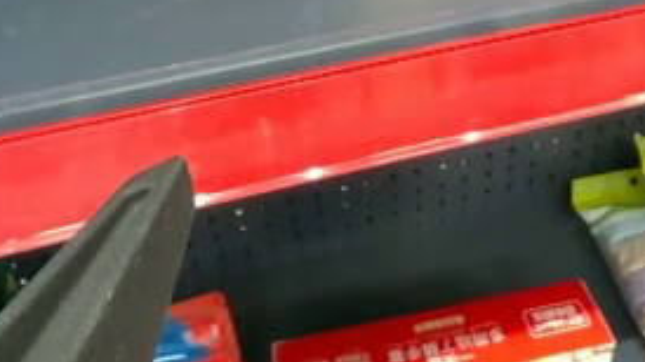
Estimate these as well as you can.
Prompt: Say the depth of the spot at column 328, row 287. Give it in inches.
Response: About 29.0 in.

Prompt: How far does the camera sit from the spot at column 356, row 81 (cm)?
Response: Close to 28.0 cm.

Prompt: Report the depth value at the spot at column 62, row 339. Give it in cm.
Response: Depth: 9.3 cm.

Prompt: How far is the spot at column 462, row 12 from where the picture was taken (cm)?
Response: The depth is 28.9 cm.

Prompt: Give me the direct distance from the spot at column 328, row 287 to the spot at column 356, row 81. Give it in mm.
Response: approx 478 mm

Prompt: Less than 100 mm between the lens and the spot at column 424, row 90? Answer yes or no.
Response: no

